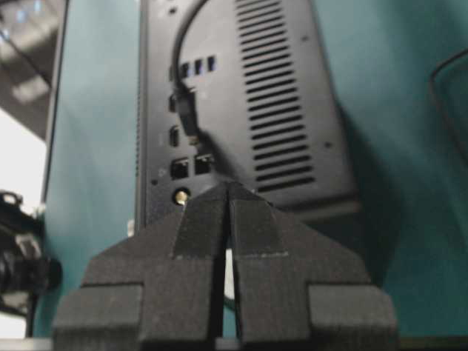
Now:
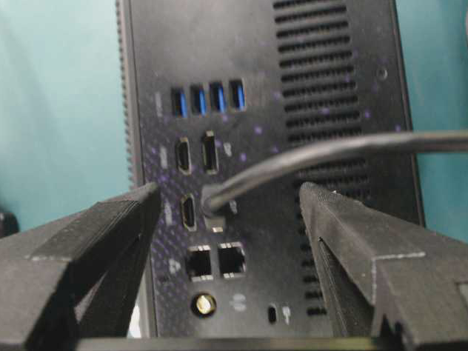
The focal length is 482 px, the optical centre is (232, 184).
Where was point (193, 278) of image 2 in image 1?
[175, 179]
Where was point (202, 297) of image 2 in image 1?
[180, 192]
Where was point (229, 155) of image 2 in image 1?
[205, 97]
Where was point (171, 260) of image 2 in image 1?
[160, 168]
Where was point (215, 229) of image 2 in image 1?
[192, 145]
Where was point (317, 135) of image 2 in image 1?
[265, 80]
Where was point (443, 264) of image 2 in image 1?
on the gripper
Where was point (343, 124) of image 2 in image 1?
[281, 71]
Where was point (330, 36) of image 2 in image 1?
[273, 25]
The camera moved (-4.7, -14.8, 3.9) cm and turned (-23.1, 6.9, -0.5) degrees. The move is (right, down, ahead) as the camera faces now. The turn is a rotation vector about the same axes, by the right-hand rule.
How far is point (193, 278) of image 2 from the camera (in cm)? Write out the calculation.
Same point in image 1: (175, 179)
Lens distortion: small
Corrected for the turn = (175, 179) rotated by (23.1, -6.9, 0.5) degrees = (107, -31)
Disparity in y = -31 - 278 = -309 px
Pixels from centre = -31 - 184 = -215 px
Depth = (focal length * move down - pixels from centre * move ahead) / disparity = (482 * (-14.8) - (-215) * 3.9) / (-309) = (-7133.6 - (-838.5)) / (-309) = -6295.1 / (-309) = 20.4 cm
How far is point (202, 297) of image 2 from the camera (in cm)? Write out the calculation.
Same point in image 1: (180, 192)
Lens distortion: small
Corrected for the turn = (180, 192) rotated by (23.1, -6.9, 0.5) degrees = (114, -15)
Disparity in y = -15 - 297 = -312 px
Pixels from centre = -15 - 184 = -199 px
Depth = (focal length * move down - pixels from centre * move ahead) / disparity = (482 * (-14.8) - (-199) * 3.9) / (-312) = (-7133.6 - (-776.1)) / (-312) = -6357.5 / (-312) = 20.4 cm
